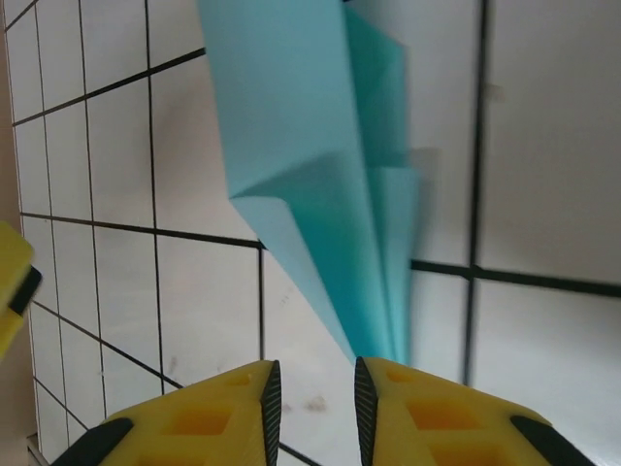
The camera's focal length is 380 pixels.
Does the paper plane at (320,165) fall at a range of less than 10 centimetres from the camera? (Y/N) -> N
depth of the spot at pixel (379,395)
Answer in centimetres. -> It's roughly 7.0 centimetres from the lens.
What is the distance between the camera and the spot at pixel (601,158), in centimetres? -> It's about 10.0 centimetres away.
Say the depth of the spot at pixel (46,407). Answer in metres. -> The spot at pixel (46,407) sits about 0.449 metres away.
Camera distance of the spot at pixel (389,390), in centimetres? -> 7.2 centimetres, roughly.
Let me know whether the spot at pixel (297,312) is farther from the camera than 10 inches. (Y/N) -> N
